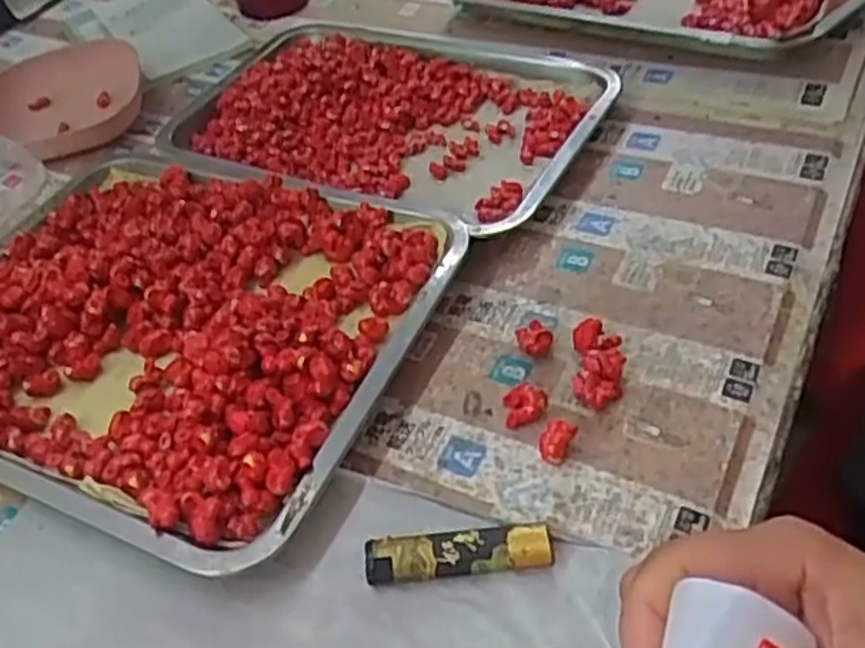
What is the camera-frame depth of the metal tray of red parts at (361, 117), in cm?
65.1
